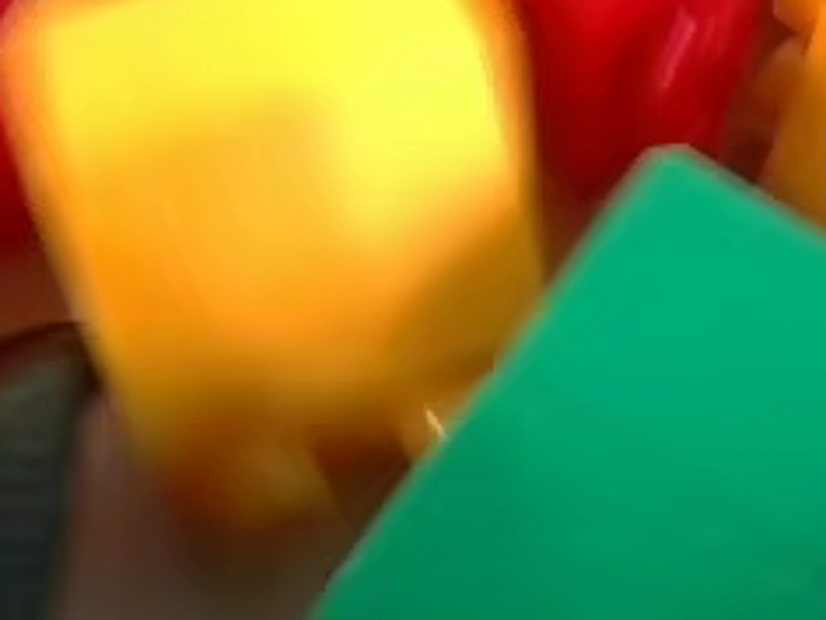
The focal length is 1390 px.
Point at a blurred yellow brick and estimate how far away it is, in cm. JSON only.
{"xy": [281, 201], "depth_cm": 8.9}
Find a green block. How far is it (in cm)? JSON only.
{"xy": [719, 590], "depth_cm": 8.0}
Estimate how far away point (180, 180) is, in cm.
8.8
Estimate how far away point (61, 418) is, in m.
0.082
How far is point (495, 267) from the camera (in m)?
0.098
